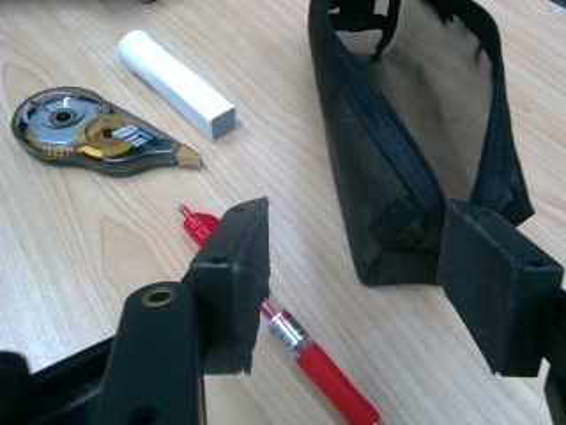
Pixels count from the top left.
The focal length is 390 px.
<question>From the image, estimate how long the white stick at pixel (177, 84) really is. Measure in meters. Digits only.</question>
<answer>0.091</answer>
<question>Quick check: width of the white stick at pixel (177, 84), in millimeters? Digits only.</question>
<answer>24</answer>
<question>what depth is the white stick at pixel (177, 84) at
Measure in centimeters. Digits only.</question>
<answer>22.7</answer>
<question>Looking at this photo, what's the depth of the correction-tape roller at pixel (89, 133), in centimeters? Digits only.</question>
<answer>20.5</answer>
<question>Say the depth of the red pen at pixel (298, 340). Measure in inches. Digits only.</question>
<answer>6.3</answer>
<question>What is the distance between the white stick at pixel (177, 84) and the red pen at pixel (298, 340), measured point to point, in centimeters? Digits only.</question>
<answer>16.3</answer>
